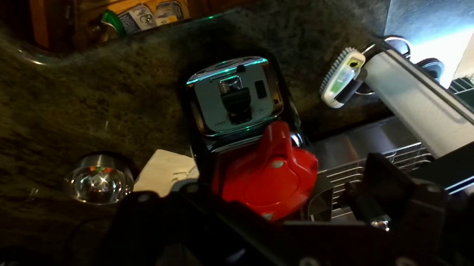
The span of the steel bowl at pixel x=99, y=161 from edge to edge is 12.0 centimetres.
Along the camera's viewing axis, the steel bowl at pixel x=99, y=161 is 51.1 centimetres out.
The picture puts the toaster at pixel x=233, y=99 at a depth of 33.6 centimetres.
